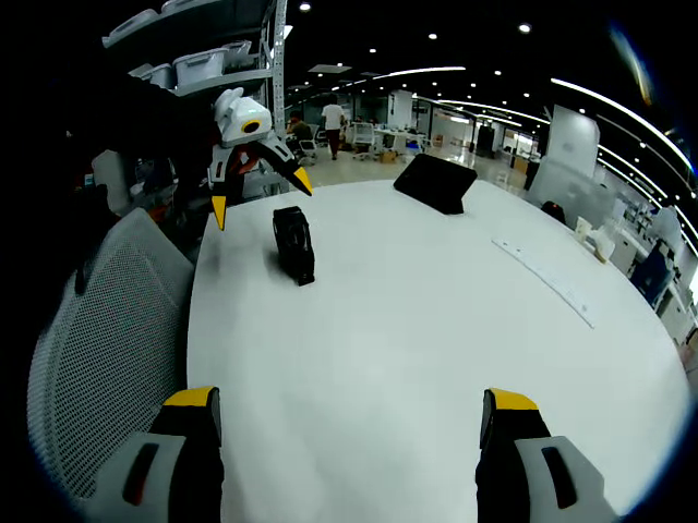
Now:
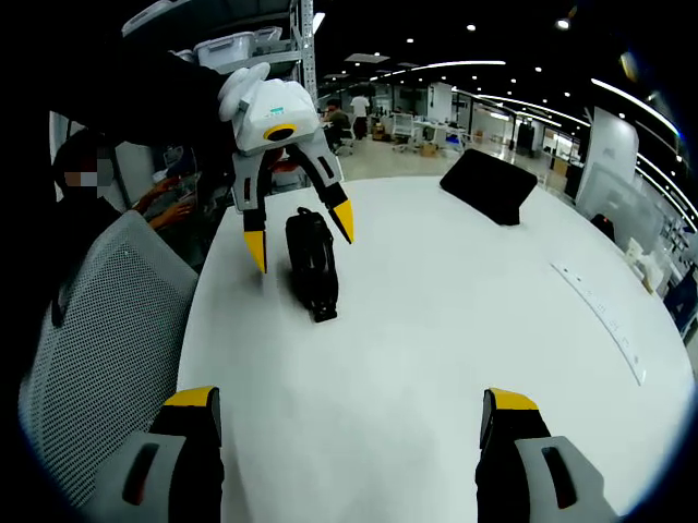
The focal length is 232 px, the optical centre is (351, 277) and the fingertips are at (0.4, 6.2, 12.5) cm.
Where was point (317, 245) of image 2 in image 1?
[299, 227]
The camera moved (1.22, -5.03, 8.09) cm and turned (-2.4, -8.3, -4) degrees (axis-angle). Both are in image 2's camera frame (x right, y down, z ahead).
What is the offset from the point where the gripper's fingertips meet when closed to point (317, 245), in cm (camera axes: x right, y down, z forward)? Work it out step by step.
Same point in image 1: (299, 227)
Lens distortion: too large to triangulate
Depth by eye: about 23.4 cm
Right of the camera = (x - centre x) * depth / focal length = (317 - 351) * 23.4 / 232 = -3.4 cm
Down from the camera = (y - centre y) * depth / focal length = (245 - 277) * 23.4 / 232 = -3.2 cm
From the fingertips = (right, down, depth) - fingertips = (-3.4, -3.2, 23.4) - (0.4, 6.2, 12.5) = (-3.8, -9.4, 10.9) cm
Is that point where the fingertips would close? no
